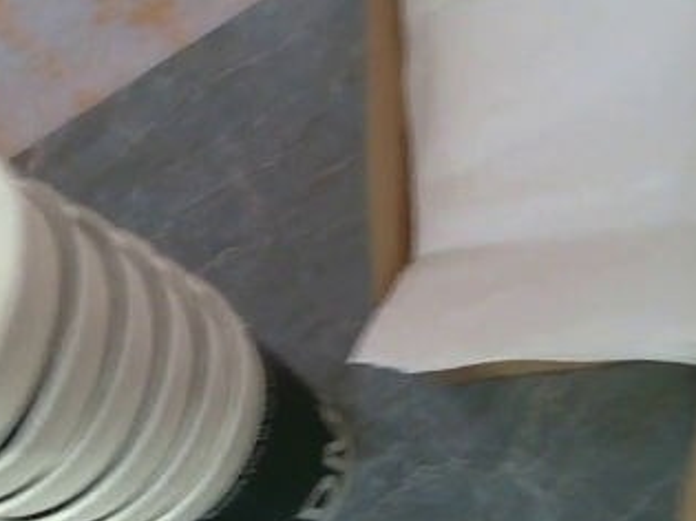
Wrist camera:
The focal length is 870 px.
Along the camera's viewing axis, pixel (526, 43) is 14.2 in out.
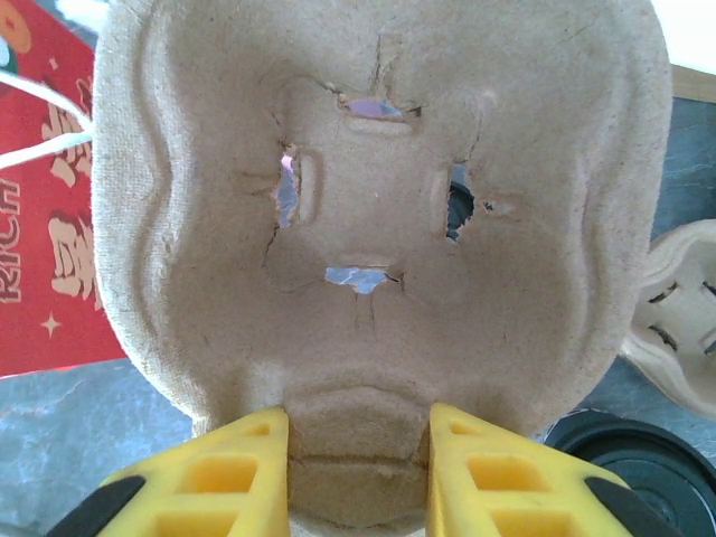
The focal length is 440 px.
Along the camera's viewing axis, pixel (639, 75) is 3.0 in out.
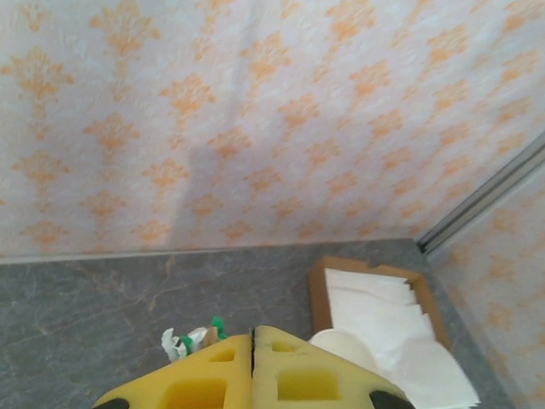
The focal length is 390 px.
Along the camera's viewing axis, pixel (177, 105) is 16.5 in out.
